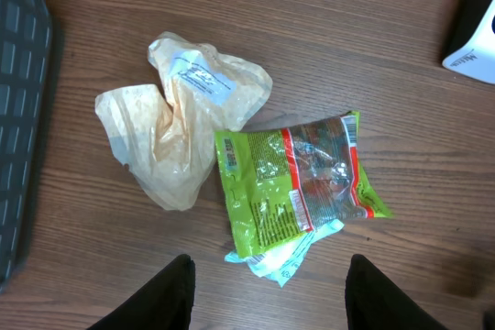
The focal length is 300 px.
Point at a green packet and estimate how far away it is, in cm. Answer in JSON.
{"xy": [297, 186], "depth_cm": 33.8}
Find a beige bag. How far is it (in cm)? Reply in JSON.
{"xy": [217, 86], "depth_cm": 31.3}
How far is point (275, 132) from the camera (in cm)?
35.0
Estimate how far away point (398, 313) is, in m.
0.062
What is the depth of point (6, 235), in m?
0.308
